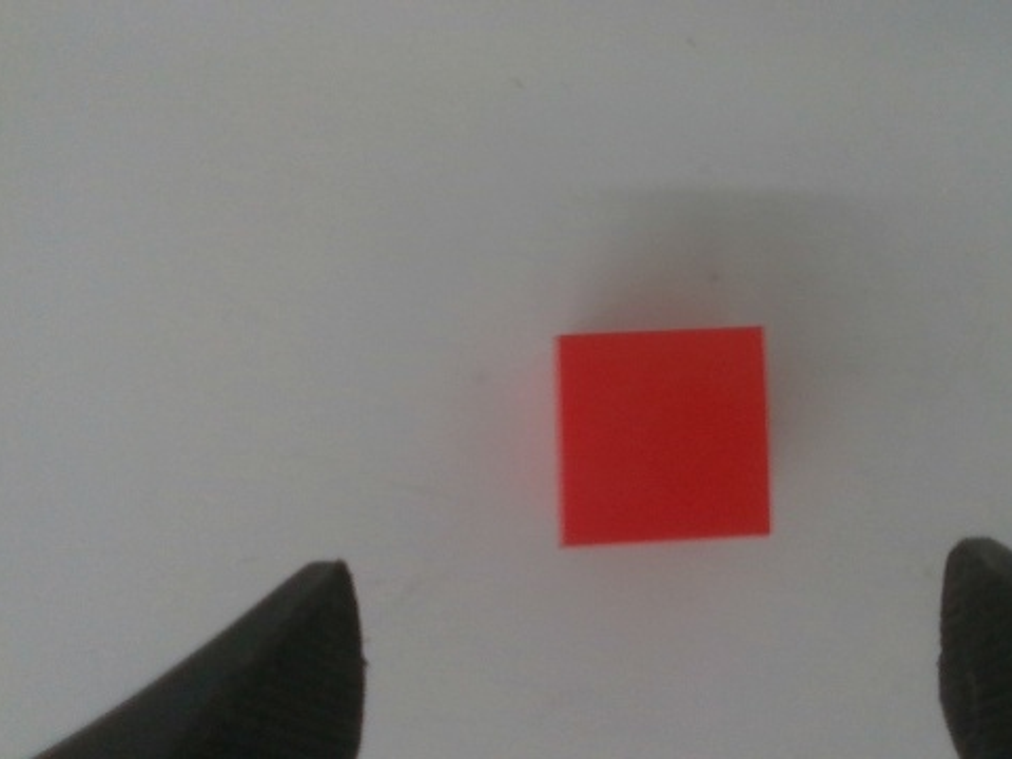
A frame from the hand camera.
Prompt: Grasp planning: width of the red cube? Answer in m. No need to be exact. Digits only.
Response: 0.05

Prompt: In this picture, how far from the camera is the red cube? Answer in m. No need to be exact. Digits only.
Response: 0.23

